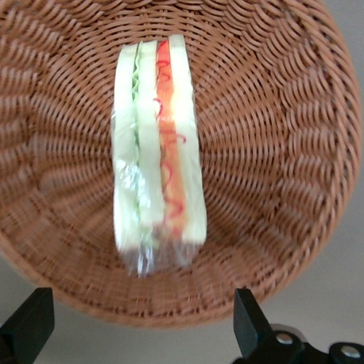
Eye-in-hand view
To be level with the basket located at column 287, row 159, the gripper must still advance 102 mm.
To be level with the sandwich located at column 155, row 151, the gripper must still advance 30 mm.
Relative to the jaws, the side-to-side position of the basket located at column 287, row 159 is 110 mm right.
